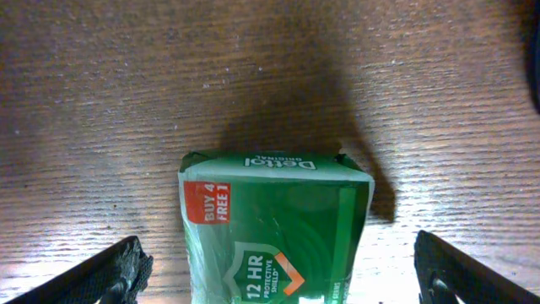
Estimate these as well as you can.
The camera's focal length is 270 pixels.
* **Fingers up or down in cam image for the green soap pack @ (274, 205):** Up.
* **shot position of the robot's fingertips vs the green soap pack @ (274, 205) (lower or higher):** Lower.
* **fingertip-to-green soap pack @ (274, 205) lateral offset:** Right: 0.2 cm.
